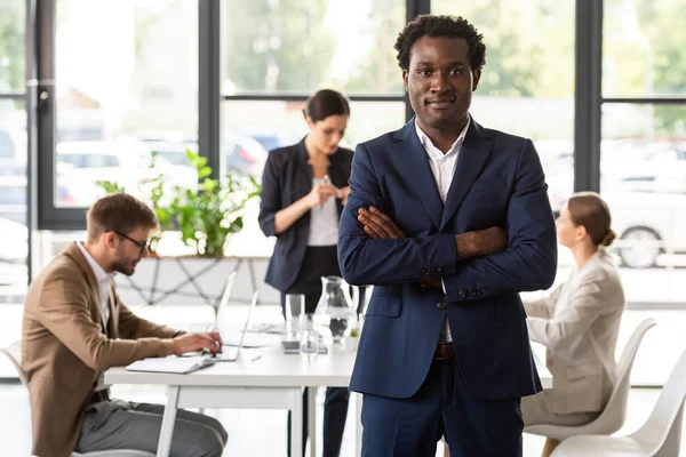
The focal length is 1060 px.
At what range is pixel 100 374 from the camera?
3352 millimetres

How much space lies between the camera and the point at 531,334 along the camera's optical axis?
3.79 m

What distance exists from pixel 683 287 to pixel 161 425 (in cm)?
401

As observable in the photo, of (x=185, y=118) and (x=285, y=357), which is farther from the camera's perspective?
(x=185, y=118)

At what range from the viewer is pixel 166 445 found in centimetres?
312

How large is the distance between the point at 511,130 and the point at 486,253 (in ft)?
13.5

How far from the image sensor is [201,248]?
238 inches

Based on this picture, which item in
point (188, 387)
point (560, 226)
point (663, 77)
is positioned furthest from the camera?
point (663, 77)

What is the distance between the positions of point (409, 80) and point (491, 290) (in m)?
0.50

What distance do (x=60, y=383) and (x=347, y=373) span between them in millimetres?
866

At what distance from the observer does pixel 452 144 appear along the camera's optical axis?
94.3 inches

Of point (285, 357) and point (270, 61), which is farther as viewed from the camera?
point (270, 61)

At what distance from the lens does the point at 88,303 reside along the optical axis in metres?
3.35

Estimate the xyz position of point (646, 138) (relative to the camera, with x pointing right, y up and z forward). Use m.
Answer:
(1.80, 0.53, 6.30)

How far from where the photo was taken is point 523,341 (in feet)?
7.45

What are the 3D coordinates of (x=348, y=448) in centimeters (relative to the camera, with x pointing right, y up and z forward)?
(2, -104, 501)

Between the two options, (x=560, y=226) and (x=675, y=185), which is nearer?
(x=560, y=226)

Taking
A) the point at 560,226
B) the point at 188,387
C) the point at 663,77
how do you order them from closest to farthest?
1. the point at 188,387
2. the point at 560,226
3. the point at 663,77

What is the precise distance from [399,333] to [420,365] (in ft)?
0.30

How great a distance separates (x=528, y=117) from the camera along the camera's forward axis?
6328 mm

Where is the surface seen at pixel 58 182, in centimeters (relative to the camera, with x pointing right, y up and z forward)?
(-171, 28, 638)

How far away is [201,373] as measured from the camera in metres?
3.10

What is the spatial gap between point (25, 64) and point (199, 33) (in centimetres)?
103
